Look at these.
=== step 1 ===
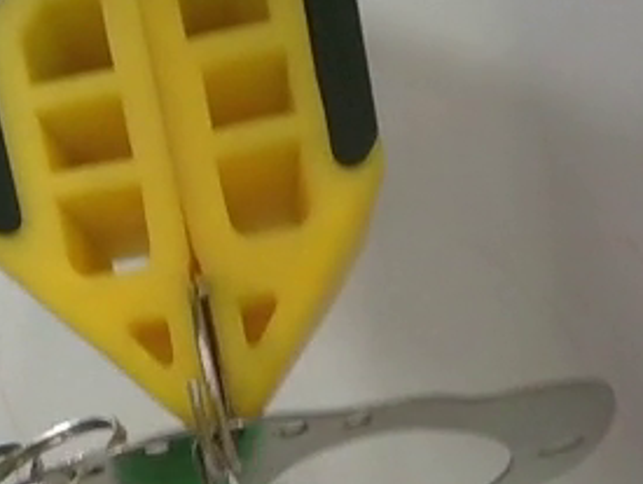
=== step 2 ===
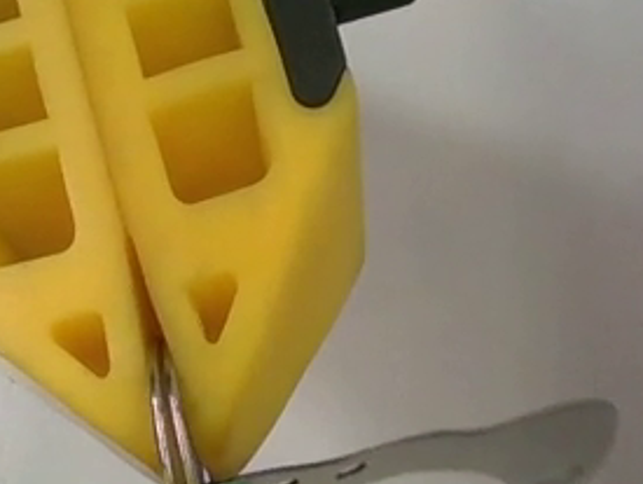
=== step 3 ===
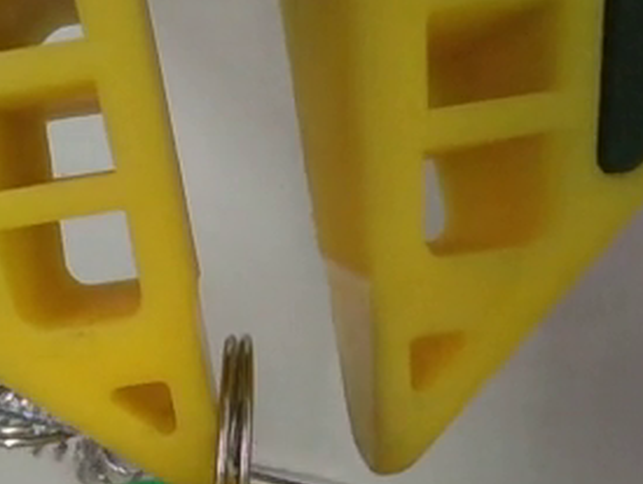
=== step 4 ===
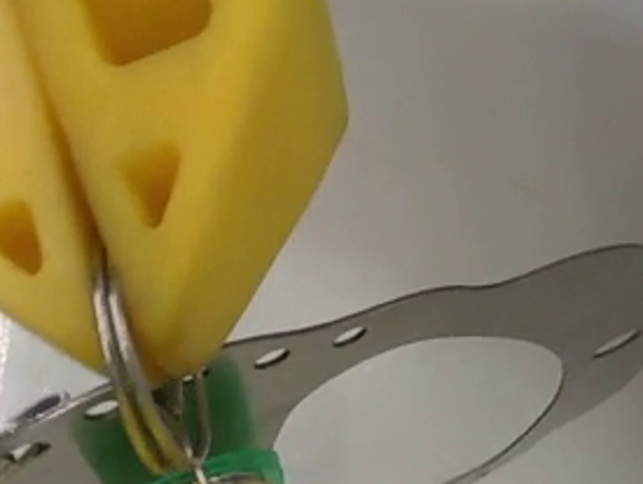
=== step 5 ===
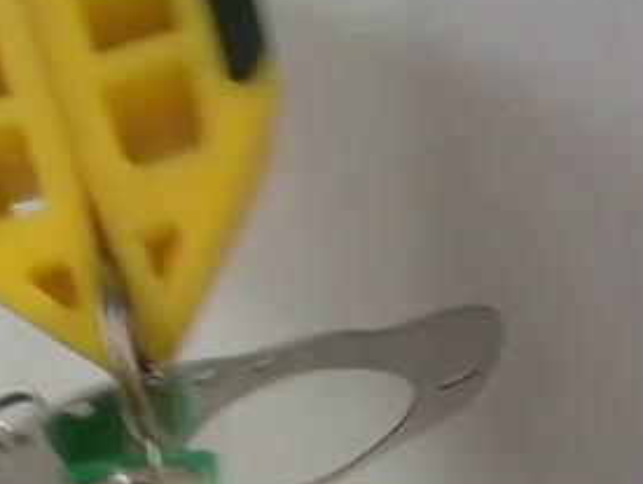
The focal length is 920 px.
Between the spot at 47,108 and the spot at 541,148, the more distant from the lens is the spot at 541,148.
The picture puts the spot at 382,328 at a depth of 0.325 metres.
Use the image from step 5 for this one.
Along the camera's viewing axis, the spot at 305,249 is 0.333 metres out.
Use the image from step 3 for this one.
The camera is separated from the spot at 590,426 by 0.300 metres.
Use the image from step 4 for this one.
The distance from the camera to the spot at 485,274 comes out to 0.309 metres.
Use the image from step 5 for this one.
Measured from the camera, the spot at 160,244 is 0.107 metres away.
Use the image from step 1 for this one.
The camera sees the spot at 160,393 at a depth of 0.111 metres.
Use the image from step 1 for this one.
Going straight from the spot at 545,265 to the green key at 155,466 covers 0.255 metres.
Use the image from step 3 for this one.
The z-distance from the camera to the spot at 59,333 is 0.075 metres.
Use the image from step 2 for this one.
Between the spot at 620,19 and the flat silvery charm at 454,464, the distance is 0.230 metres.
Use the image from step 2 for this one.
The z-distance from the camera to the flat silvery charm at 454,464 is 0.310 metres.
